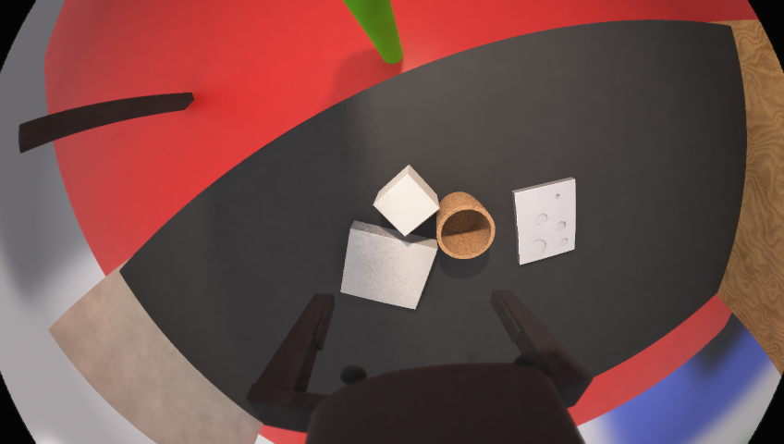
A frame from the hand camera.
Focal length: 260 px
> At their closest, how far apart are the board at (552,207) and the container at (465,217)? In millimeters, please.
37 mm.
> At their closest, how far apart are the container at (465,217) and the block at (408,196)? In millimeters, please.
5 mm.
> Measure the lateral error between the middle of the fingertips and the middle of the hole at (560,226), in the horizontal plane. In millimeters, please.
173 mm.
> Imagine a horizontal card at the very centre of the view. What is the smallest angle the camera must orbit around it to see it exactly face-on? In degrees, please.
25 degrees.
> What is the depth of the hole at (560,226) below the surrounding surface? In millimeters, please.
4 mm.
